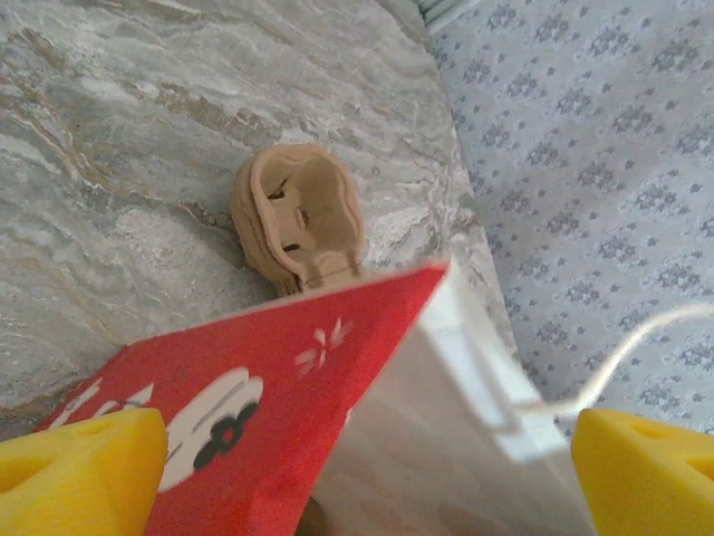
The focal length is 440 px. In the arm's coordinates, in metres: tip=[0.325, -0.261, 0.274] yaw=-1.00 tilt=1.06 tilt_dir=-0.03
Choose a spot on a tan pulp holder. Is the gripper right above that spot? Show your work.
Tan pulp holder: at (302, 218)
Spot straight below the gripper: (68, 430)
Offset right in the image ≈ 0.139 m
Offset up in the image ≈ 0.181 m
Image right, in the arm's axes = (cos(yaw), sin(yaw)) = (cos(-1.00), sin(-1.00)) = (0.540, -0.841)
Image up, in the arm's axes = (-sin(yaw), cos(yaw)) = (0.841, 0.540)
Move = offset right * image right + offset up * image up = 0.139 * (0.540, -0.841) + 0.181 * (0.841, 0.540) = (0.227, -0.019) m
New position = tip + move = (0.325, -0.261) + (0.227, -0.019) = (0.552, -0.280) m
Distance to move = sqrt(0.227^2 + (-0.019)^2) = 0.228 m
Lined up (within 0.02 m)? 0.228 >= 0.02, so no
